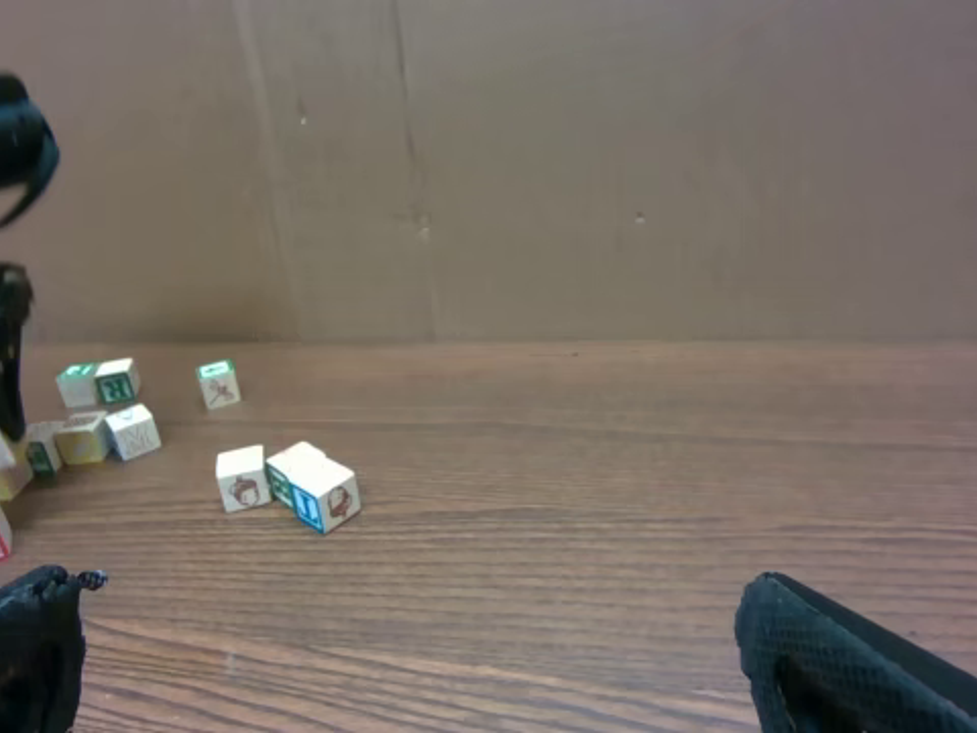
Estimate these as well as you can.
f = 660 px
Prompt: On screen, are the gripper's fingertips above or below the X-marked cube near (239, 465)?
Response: below

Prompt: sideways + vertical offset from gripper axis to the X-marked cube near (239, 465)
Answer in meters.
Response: left: 0.12 meters, down: 0.17 meters

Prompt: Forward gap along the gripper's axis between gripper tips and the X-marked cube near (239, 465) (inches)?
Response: roughly 12 inches

